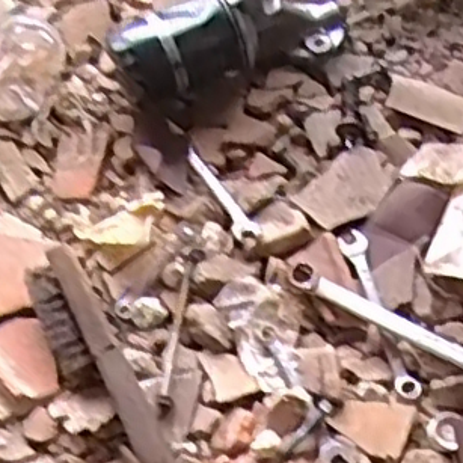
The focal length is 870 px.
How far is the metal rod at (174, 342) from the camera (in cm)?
69.7
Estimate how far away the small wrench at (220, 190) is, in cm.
76.6
